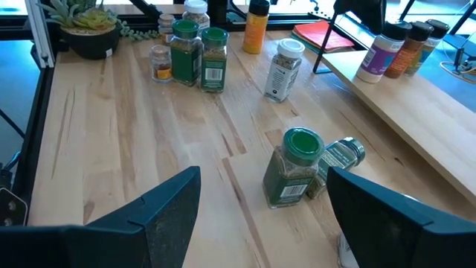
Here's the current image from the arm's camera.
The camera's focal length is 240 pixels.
To move the purple label at (379, 56) toward the middle of the image, do I slide it left or right? Return JSON.
=> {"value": "left"}
Does moving the purple label at (379, 56) to the image centre require increasing its x-coordinate? Return JSON.
=> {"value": "no"}
If a rail moved the gripper sideways until it reached the pale lid at (291, 48), would it carry the gripper right or left in the camera image? Return JSON.
=> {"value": "right"}
Considering only the green-lidded jar at (291, 171) and the pale lid at (291, 48), is the green-lidded jar at (291, 171) in the foreground or the background? Return JSON.
=> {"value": "the foreground"}
If this image were a map with north pointing up, which of the green-lidded jar at (291, 171) or the pale lid at (291, 48) would lie further north? Return JSON.
=> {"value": "the pale lid"}
